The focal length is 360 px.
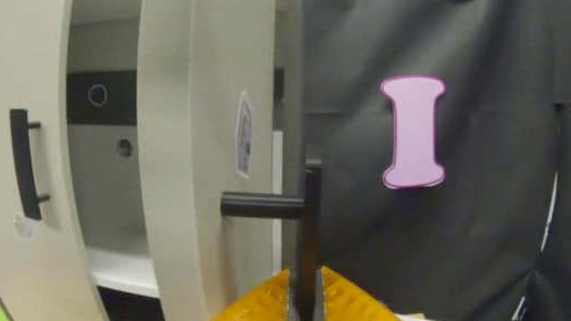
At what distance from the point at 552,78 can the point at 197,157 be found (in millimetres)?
1085

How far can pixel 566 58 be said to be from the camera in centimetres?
71.9

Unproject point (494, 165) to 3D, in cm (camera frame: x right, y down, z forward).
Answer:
(57.5, 2.5, 86.2)

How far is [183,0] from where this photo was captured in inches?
3.18

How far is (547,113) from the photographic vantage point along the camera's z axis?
808mm

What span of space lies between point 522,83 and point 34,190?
109.2cm

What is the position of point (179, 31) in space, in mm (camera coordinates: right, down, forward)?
(-28, -37, 83)

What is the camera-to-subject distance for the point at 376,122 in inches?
33.66

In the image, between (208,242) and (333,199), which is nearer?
(208,242)

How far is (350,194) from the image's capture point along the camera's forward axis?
89.9 centimetres

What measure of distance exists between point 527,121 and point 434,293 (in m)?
0.647

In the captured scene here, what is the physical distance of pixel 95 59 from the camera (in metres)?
0.627

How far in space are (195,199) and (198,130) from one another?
0.022m

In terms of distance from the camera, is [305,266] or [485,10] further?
[485,10]

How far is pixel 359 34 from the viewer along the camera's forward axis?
0.813m

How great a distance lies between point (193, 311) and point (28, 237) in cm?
44.6

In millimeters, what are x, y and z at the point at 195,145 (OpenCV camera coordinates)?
(-24, -4, 94)

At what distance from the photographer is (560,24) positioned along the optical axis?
712 millimetres

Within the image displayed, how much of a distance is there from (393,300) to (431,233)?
27.3 centimetres

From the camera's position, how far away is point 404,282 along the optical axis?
95.8 cm

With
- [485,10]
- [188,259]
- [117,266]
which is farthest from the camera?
[485,10]

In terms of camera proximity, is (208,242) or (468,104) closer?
(208,242)

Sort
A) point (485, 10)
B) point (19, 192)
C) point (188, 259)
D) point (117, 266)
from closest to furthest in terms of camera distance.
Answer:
1. point (188, 259)
2. point (19, 192)
3. point (117, 266)
4. point (485, 10)
